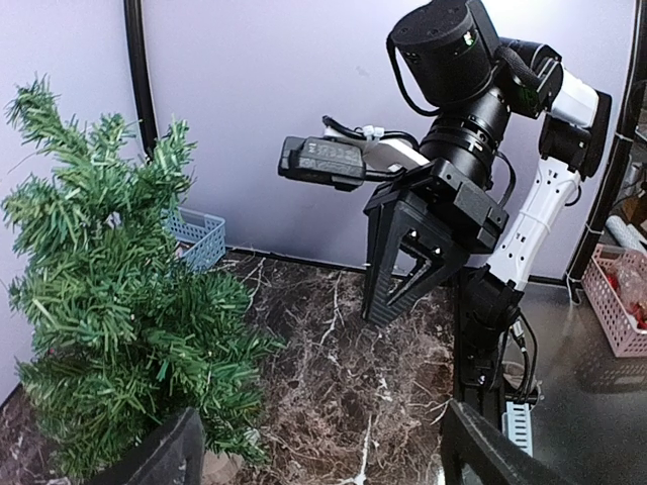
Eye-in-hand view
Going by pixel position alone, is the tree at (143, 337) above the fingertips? Yes.
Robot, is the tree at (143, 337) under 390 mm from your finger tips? Yes.
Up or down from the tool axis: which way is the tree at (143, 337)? Down.
